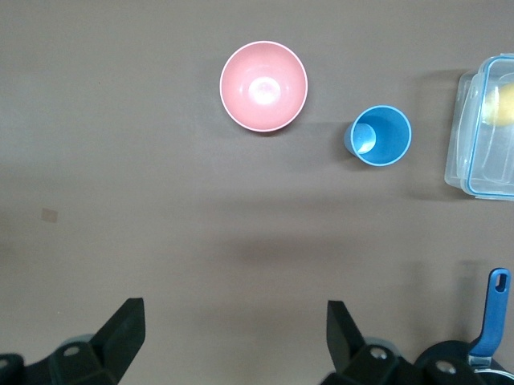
the pink bowl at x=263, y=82 left/right from fingers: right 0.8 inches
approach-axis distance from fingertips to the pink bowl: 14.9 inches
end effector approach offset of the blue cup: 14.4 inches
